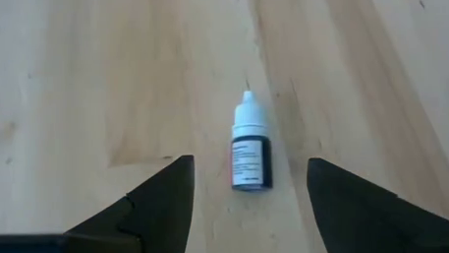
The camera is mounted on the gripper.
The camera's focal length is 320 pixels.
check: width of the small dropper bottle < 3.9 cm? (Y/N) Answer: Y
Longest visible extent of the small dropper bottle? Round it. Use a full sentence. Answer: The overall length of the small dropper bottle works out to 5 cm.
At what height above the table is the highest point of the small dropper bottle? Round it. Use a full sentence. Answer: The top of the small dropper bottle is 2 cm above the table.
